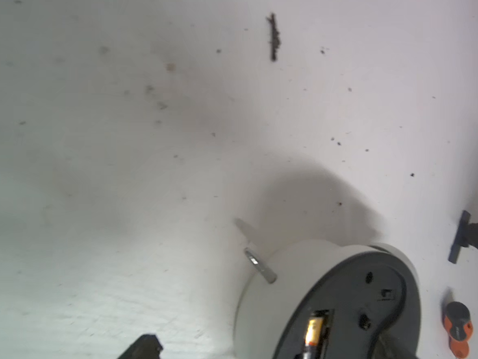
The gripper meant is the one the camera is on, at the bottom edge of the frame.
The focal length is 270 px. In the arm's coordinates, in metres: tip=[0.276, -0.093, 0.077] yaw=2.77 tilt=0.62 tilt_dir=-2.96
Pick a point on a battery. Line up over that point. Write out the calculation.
Battery: pixel (309, 358)
Spot straight below the gripper: (204, 268)
Offset right in the image ≈ 0.036 m
Offset up in the image ≈ -0.033 m
Image right, in the arm's axes = (cos(yaw), sin(yaw)) = (cos(2.77), sin(2.77)) = (-0.932, 0.363)
Image up, in the arm's axes = (-sin(yaw), cos(yaw)) = (-0.363, -0.932)
Move = offset right × image right + offset up × image up = 0.036 × (-0.932, 0.363) + (-0.033) × (-0.363, -0.932) = (-0.022, 0.044) m
Target = tip + move = (0.276, -0.093) + (-0.022, 0.044) = (0.254, -0.049) m
Distance to move = √((-0.022)² + 0.044²) = 0.049 m
Lined up before the move (within 0.02 m)? 0.049 ≥ 0.02, so no
